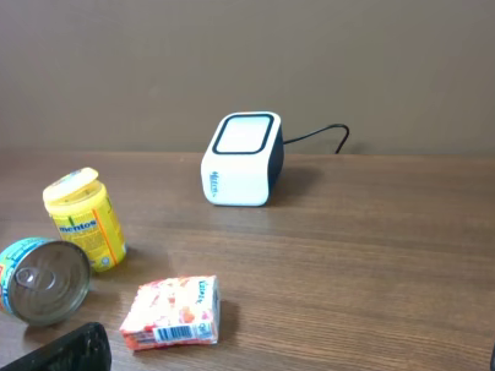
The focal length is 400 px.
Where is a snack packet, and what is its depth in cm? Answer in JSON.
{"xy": [173, 318], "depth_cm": 30.9}
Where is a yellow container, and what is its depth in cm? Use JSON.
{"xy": [77, 203], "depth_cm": 38.1}
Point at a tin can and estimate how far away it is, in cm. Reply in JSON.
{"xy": [39, 271], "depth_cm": 33.7}
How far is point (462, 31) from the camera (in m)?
0.519
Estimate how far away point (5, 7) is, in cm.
67.7
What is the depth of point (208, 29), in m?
0.607
